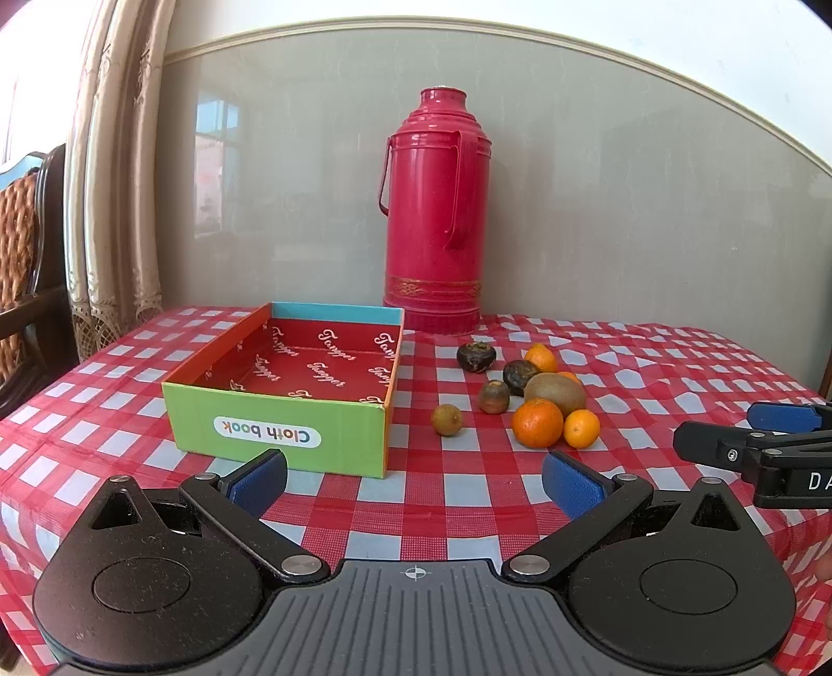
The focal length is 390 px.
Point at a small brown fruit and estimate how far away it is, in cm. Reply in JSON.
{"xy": [492, 400], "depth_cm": 34.6}
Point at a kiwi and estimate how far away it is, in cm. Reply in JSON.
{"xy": [561, 390], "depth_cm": 31.3}
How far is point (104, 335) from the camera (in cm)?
54.4
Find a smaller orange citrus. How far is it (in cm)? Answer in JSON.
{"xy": [582, 428], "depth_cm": 28.7}
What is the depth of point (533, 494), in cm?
24.6
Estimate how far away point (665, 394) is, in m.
0.39
